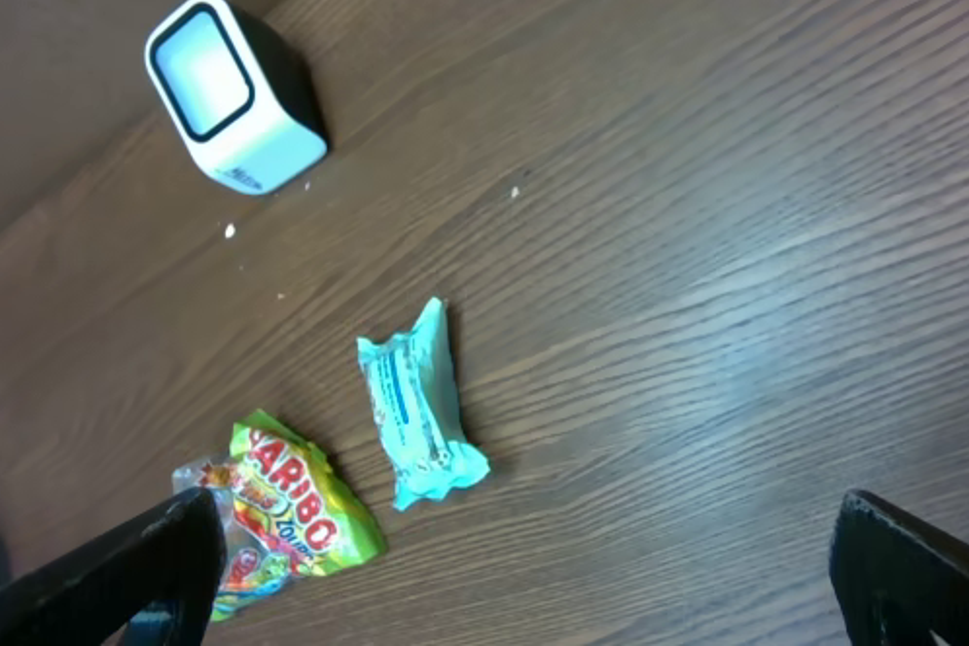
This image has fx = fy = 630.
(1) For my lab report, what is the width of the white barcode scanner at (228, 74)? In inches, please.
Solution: 4.2 inches
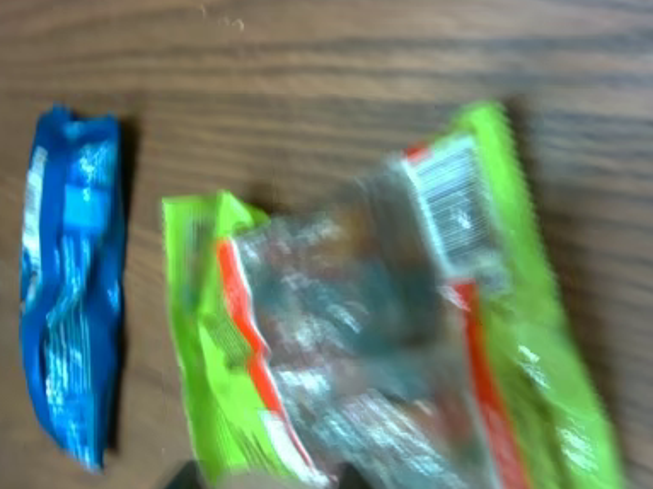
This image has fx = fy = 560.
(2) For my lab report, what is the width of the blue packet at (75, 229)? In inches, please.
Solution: 1.9 inches
